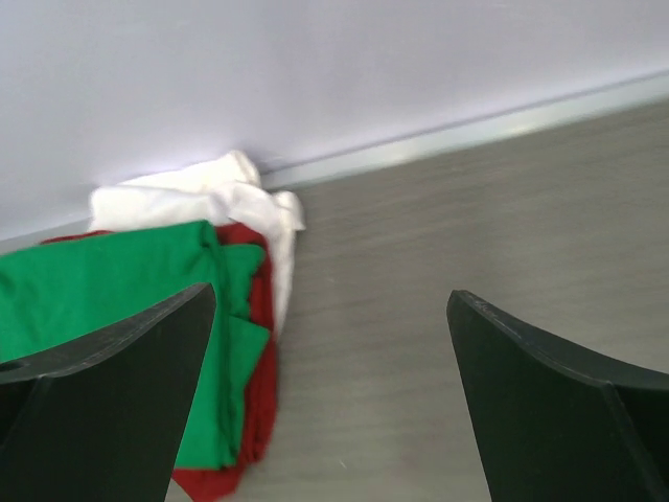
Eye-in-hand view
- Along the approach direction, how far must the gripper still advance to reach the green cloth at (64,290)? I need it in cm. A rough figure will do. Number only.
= 12
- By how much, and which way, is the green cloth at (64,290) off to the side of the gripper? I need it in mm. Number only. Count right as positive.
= -236
